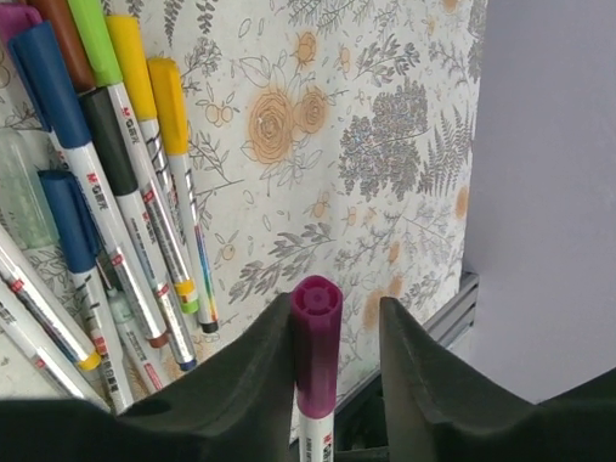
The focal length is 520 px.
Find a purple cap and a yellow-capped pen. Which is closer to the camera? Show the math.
Purple cap: at (315, 299), depth ≈ 12.4 cm
Yellow-capped pen: at (147, 155), depth ≈ 22.1 cm
Compare the depths: 12.4 < 22.1
Closer: purple cap
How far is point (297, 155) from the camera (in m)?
0.33
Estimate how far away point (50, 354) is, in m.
0.20
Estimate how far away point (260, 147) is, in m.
0.30
